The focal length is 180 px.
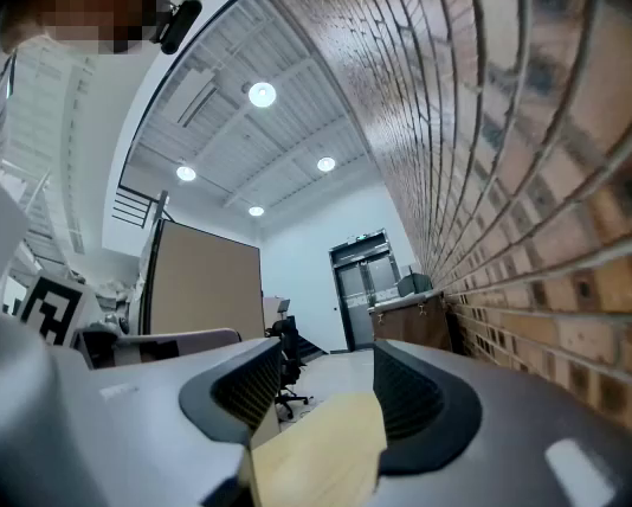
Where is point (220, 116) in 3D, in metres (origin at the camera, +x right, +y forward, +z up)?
(-2.378, 3.452, 3.333)

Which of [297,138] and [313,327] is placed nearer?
[297,138]

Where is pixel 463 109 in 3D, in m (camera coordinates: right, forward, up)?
(0.238, 0.187, 0.238)

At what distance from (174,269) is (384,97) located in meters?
1.521

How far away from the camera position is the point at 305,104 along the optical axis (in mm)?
3686

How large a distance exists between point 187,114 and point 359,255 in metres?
5.819

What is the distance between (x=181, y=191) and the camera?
4673 mm

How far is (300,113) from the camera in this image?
387.6 centimetres

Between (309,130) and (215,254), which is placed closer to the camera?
(215,254)

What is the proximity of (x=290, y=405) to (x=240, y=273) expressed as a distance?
1820 millimetres

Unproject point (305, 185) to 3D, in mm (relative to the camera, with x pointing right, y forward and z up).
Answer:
(-391, 6397, 2545)

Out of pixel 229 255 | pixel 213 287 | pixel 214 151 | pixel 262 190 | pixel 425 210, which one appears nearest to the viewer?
pixel 425 210

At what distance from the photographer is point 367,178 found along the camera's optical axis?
542.7 centimetres

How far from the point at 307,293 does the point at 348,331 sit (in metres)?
1.743

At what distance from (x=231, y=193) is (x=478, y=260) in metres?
6.886

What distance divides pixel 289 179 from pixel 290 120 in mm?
2156

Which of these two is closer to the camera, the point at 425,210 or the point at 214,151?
the point at 425,210

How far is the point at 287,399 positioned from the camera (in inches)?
71.56

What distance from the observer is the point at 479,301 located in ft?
1.431

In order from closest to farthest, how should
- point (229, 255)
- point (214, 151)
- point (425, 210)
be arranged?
point (425, 210), point (229, 255), point (214, 151)

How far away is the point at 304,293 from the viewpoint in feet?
18.489

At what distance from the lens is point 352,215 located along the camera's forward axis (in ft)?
17.776

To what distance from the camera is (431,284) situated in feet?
6.379
